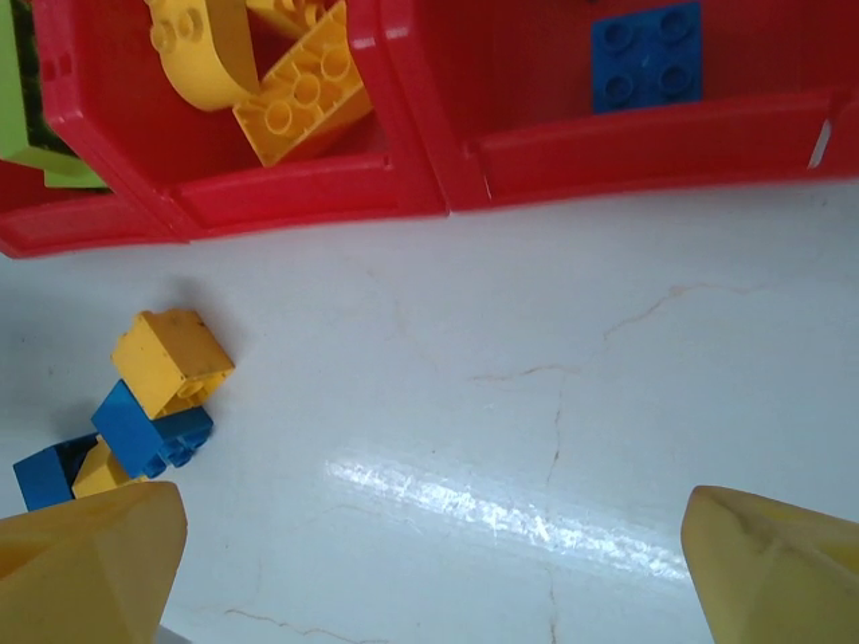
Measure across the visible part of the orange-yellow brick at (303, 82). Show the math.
True size ~ 3.7 cm
Opposite edges: (281, 59), (346, 127)
Size in the image = sqrt((346 - 281)**2 + (127 - 59)**2) = 94 px
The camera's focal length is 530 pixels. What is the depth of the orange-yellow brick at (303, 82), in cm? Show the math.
Depth = focal length * true size / size in the image = 530 * 3.7 / 94 = 20.9 cm
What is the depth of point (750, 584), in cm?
7.6
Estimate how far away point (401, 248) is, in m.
0.222
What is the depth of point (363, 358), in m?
0.233
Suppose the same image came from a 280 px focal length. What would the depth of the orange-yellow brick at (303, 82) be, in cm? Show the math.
Depth = focal length * true size / size in the image = 280 * 3.7 / 94 = 11.0 cm
